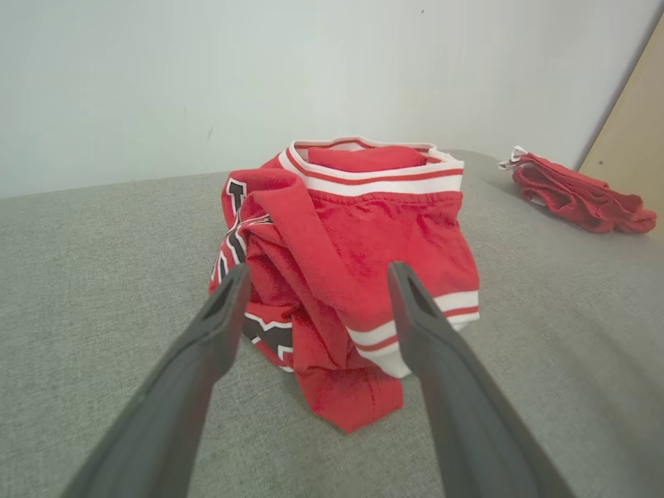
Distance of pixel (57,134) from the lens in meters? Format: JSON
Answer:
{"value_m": 0.432}
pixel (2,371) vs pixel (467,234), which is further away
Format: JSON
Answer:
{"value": "pixel (467,234)"}
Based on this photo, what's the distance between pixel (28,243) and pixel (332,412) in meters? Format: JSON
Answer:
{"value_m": 0.259}
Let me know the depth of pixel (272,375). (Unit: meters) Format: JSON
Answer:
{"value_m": 0.186}
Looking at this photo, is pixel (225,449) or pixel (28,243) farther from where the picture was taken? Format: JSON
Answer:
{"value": "pixel (28,243)"}
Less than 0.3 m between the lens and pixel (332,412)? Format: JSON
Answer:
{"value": true}
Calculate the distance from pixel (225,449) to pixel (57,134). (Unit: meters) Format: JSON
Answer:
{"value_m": 0.496}
